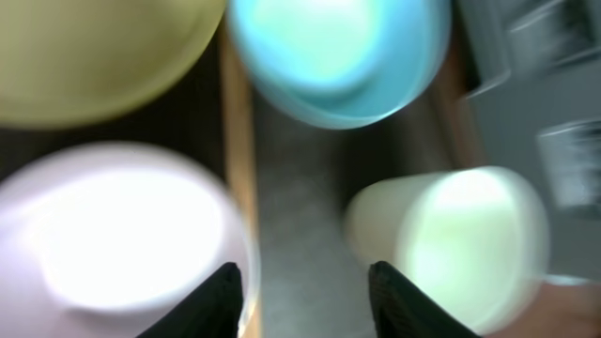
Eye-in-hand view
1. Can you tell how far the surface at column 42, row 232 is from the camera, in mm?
161
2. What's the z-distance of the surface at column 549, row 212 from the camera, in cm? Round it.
21
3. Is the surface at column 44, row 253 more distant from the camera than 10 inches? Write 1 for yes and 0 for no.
0
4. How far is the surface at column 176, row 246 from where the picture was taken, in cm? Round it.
18
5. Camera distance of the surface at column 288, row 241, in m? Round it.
0.20
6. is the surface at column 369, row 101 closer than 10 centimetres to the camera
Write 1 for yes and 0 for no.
0
